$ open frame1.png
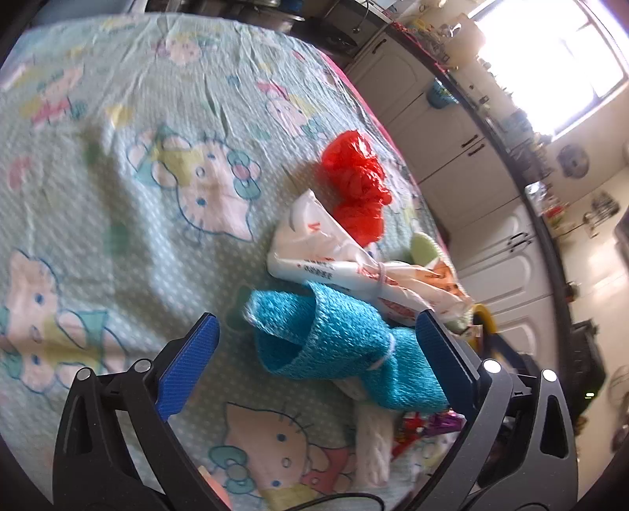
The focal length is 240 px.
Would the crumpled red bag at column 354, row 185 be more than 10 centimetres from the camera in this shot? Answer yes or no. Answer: yes
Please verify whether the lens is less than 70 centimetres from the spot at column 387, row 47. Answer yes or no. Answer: no
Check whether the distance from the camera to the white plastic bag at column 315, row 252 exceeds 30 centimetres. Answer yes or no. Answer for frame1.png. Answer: no
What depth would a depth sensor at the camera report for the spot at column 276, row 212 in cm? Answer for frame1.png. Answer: approximately 19.3 centimetres
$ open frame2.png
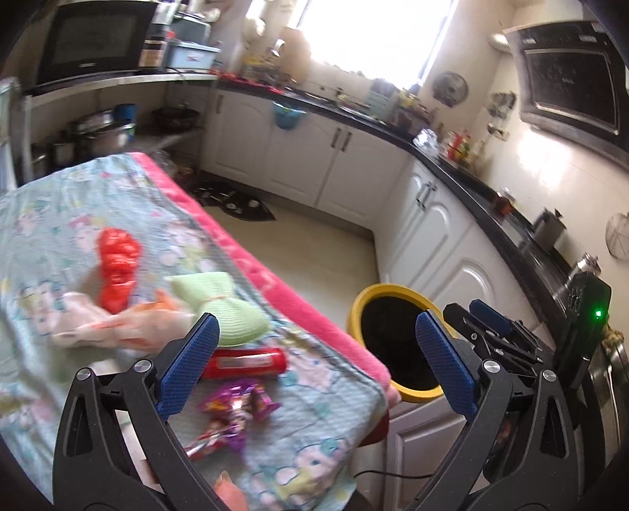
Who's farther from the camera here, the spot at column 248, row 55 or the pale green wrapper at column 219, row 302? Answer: the spot at column 248, row 55
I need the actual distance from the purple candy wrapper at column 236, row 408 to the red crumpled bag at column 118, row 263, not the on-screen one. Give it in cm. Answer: approximately 20.6 centimetres
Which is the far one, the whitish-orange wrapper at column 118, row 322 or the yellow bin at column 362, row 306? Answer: the yellow bin
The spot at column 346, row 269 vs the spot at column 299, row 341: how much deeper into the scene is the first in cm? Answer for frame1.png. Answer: approximately 4.3 centimetres
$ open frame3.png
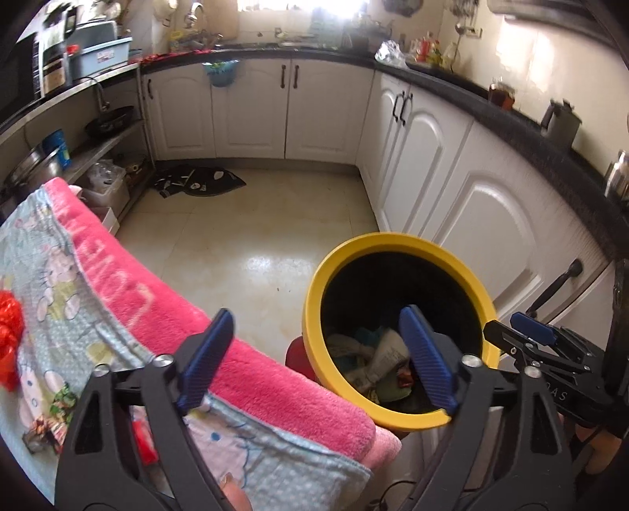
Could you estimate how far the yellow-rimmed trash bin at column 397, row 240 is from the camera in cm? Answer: approximately 34.5 centimetres
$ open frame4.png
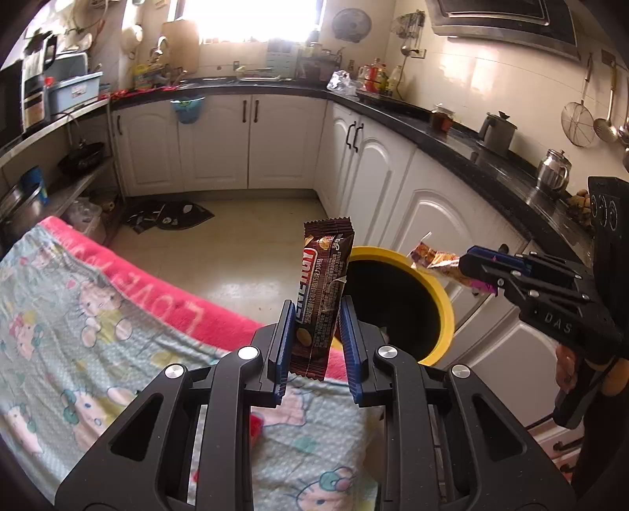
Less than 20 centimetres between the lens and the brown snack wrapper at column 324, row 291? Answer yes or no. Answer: yes
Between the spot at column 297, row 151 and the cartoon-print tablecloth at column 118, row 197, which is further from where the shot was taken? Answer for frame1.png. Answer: the spot at column 297, row 151
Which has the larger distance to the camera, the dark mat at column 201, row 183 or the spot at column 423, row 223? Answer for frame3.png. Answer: the dark mat at column 201, row 183
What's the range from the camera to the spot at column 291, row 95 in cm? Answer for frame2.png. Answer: approximately 121.9 centimetres
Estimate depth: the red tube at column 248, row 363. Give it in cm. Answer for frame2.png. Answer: approximately 21.2 centimetres
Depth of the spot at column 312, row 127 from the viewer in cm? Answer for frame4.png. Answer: approximately 125.0 centimetres
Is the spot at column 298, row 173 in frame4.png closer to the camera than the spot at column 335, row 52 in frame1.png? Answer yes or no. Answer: no
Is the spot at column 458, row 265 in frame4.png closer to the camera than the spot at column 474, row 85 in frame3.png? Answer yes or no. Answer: yes
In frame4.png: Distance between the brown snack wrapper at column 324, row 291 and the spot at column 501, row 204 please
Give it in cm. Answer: approximately 38.6 centimetres
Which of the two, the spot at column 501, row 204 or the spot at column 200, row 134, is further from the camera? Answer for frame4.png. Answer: the spot at column 200, row 134
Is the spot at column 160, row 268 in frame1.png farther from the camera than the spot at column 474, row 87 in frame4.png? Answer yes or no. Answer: no
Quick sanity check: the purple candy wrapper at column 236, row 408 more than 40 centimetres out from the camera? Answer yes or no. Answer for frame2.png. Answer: no
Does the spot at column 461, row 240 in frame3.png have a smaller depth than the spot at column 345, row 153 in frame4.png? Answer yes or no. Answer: yes
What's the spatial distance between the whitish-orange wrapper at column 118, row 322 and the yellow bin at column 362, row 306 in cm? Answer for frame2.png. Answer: approximately 39.8 centimetres
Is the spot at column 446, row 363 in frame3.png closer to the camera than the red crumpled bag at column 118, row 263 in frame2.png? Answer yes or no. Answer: yes
